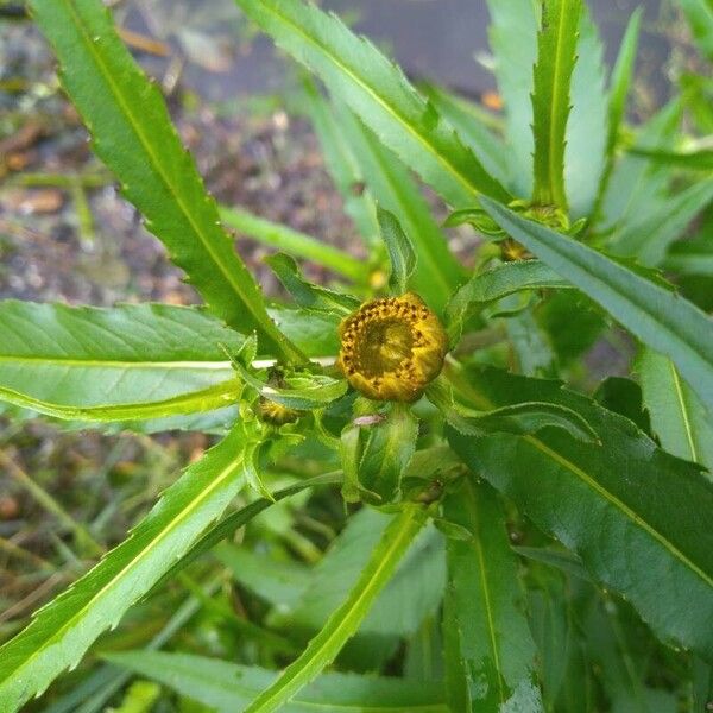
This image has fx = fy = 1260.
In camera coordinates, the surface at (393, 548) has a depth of 7.7 inches.
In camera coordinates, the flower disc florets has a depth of 6.8 inches.
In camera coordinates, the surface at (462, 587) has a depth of 7.5 inches.
